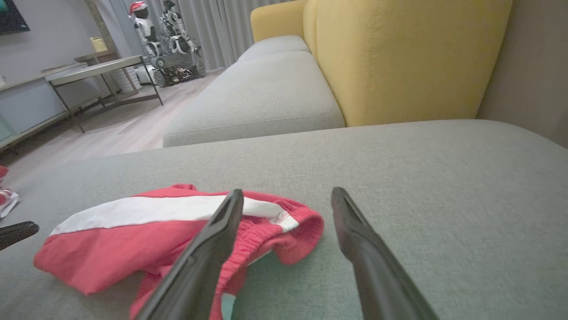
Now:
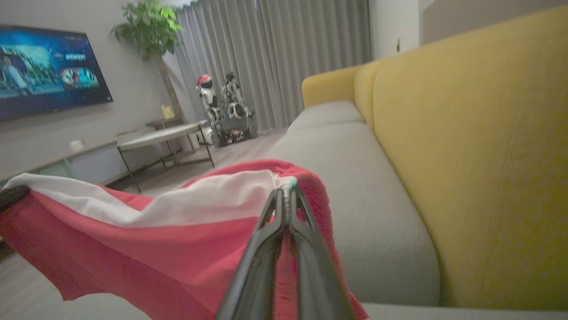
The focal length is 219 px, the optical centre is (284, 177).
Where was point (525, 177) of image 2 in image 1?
[380, 43]
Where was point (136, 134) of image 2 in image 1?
[66, 69]
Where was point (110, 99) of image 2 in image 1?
[25, 28]
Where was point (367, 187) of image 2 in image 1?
[302, 85]
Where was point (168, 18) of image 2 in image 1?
out of view
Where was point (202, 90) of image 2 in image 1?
[137, 20]
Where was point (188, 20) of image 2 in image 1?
out of view
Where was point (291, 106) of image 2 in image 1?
[241, 45]
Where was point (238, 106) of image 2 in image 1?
[182, 40]
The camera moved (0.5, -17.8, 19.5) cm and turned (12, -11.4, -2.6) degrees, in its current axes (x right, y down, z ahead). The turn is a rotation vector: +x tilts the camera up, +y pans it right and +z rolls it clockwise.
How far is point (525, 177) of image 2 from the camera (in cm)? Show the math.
Match in image 1: (380, 43)
Lens distortion: too large to triangulate
Depth ~ 26.0 cm
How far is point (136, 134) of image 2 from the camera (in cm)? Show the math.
Match in image 1: (66, 69)
Lens distortion: too large to triangulate
Depth ~ 239.9 cm
